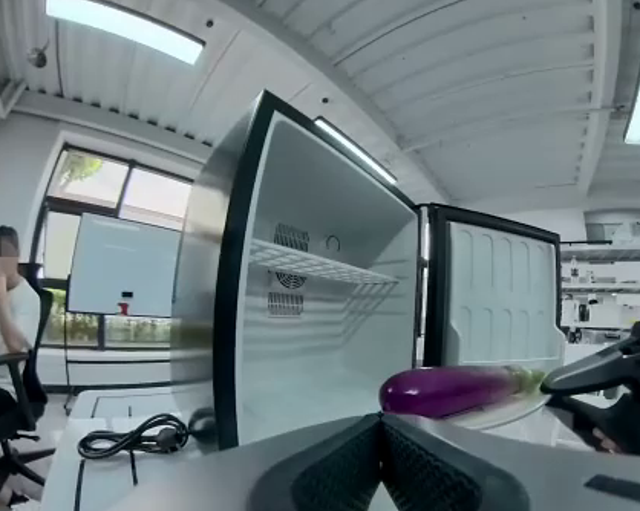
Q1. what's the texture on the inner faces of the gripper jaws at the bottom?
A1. fine bumpy grid

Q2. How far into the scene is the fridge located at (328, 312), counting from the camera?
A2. 0.58 m.

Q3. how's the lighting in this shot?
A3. It's bright and even, with ceiling strip lights and daylight from the windows.

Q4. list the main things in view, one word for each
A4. fridge, eggplant, plate, gripper, cable, whiteboard, chair, person, window

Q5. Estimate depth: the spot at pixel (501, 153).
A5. 2.13 m.

